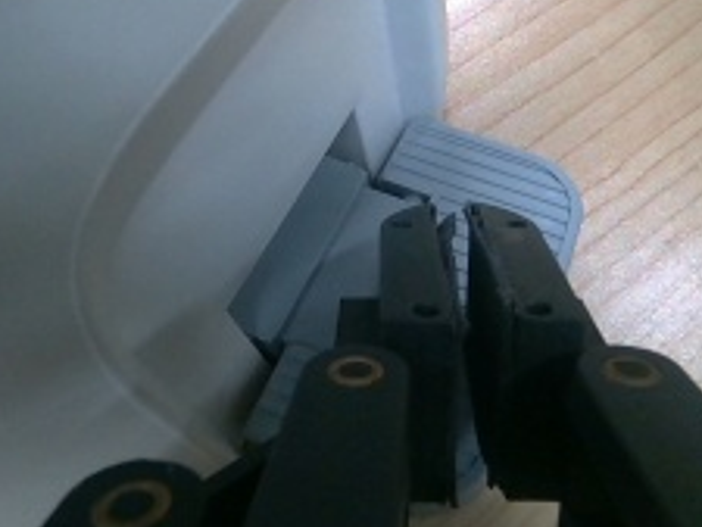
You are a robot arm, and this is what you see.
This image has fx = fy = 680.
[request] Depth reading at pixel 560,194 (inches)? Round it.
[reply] About 5 inches.
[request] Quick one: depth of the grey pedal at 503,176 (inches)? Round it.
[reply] The camera is 5 inches from the grey pedal at 503,176.
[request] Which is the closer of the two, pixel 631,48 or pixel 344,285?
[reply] The closer one is pixel 344,285.
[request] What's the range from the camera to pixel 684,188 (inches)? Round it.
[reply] Roughly 5 inches.
